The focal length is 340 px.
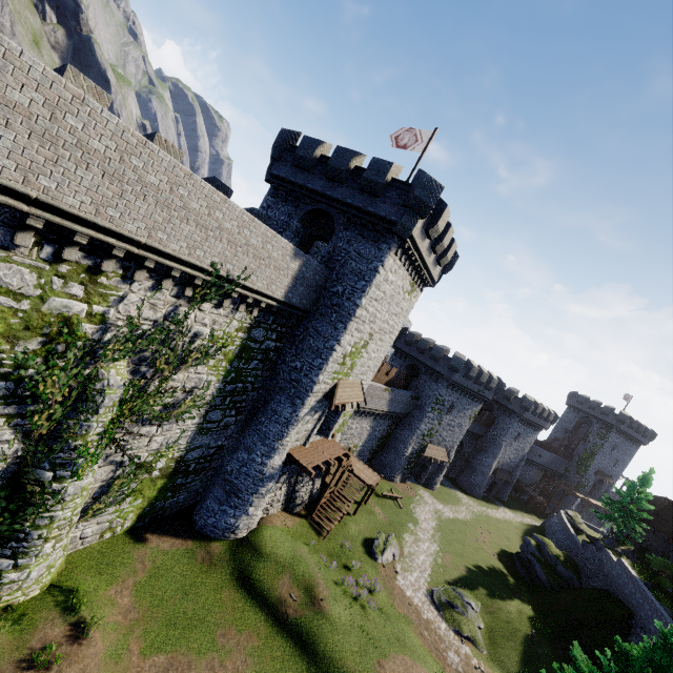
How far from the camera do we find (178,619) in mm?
14867

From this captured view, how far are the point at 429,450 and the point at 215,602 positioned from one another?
1230 inches

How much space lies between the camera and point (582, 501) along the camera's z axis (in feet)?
206

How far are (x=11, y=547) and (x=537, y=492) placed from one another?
3034 inches

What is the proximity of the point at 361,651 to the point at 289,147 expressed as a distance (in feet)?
92.9

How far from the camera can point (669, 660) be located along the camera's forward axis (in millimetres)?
10586

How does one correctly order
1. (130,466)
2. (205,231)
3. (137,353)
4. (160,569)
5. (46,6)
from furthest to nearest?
1. (46,6)
2. (160,569)
3. (130,466)
4. (137,353)
5. (205,231)

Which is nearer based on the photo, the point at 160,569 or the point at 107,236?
the point at 107,236

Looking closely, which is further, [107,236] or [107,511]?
[107,511]

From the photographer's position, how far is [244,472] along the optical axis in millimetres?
19047

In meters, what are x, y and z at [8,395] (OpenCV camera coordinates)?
(-9.41, 1.71, 9.67)

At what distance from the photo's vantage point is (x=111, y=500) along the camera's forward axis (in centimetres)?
1497

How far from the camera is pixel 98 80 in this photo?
76500 mm

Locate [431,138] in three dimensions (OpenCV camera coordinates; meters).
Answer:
(5.63, -11.73, 19.91)

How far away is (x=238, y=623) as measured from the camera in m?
16.1

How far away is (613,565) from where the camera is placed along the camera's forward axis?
1222 inches

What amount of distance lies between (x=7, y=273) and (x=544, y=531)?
2423 inches

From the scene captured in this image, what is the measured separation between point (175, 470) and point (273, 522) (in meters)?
8.28

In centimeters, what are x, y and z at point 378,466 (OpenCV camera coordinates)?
(503, 1574, 4078)

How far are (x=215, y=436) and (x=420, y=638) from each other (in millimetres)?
17826

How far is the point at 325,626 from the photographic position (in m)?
17.1

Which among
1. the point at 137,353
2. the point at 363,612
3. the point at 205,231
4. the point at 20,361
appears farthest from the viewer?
the point at 363,612

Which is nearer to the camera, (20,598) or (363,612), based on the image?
(20,598)
